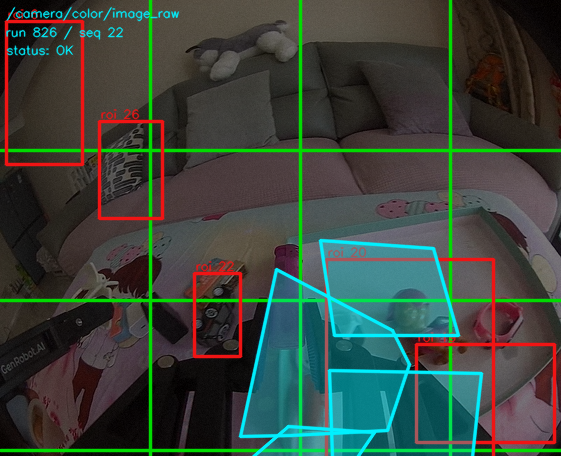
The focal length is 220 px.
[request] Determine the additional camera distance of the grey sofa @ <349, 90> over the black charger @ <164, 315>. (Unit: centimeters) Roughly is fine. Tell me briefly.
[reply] Close to 52 centimetres.
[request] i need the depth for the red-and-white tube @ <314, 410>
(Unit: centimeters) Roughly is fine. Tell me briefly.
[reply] I'd say 11 centimetres.
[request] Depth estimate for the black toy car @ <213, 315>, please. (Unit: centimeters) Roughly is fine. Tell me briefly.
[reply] 20 centimetres from the camera.
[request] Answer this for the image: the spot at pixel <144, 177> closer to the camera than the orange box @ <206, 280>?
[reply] no
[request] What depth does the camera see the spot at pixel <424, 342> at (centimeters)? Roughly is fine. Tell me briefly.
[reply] Estimated at 13 centimetres.
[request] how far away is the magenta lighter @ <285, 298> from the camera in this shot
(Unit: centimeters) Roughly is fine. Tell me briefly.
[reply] I'd say 13 centimetres.
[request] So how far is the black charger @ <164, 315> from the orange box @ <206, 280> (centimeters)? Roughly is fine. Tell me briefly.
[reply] My estimate is 7 centimetres.
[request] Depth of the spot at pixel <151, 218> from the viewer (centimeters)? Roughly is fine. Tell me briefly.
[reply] That's 53 centimetres.
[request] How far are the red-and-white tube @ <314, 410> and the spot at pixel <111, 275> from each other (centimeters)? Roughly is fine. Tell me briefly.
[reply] I'd say 44 centimetres.
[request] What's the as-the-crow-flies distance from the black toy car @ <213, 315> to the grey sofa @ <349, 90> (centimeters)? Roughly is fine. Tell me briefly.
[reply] Looks like 97 centimetres.
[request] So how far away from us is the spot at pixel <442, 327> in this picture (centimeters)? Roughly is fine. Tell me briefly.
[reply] 13 centimetres or so.
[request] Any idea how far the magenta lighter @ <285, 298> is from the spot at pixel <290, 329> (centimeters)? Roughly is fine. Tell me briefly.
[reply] I get 2 centimetres.
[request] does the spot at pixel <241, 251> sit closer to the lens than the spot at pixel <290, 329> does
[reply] no
